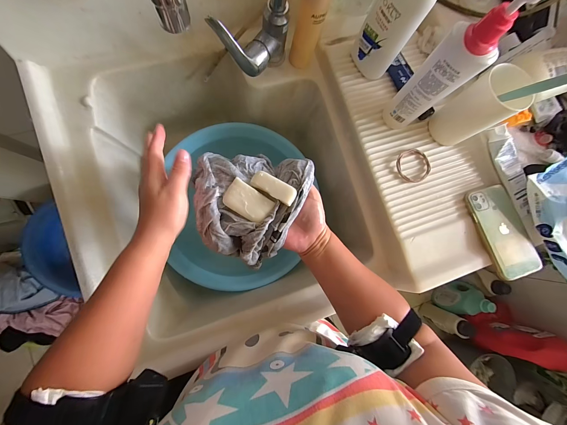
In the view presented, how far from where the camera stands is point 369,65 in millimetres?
403

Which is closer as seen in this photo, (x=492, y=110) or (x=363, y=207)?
(x=492, y=110)

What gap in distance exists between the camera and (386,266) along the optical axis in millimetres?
431

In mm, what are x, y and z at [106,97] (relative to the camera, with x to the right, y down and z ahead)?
(-314, -203, 424)

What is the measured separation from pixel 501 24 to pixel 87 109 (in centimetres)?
55.6

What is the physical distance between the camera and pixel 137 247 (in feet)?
0.830

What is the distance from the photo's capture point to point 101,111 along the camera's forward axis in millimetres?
412

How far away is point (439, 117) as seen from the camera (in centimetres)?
40.6

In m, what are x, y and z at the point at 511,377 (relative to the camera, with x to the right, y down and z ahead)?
(1.156, 0.836, 1.215)

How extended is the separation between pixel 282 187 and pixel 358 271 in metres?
0.149

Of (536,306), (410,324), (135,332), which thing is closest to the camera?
(135,332)

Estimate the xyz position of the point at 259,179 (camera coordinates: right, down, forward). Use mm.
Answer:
(-31, -42, 311)

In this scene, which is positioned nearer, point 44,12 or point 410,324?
point 410,324

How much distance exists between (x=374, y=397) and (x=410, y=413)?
2.7 cm

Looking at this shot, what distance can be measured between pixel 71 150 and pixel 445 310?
5.634ft

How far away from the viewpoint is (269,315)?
15.92 inches

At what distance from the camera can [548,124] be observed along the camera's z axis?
1.424 feet

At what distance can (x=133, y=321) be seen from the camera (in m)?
0.255

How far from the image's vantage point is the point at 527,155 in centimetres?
44.0

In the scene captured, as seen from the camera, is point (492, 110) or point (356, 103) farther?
point (356, 103)

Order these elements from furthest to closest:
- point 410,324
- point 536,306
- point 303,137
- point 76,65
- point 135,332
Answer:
point 536,306, point 303,137, point 76,65, point 410,324, point 135,332

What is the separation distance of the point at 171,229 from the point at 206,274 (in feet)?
0.803

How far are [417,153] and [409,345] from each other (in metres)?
0.301
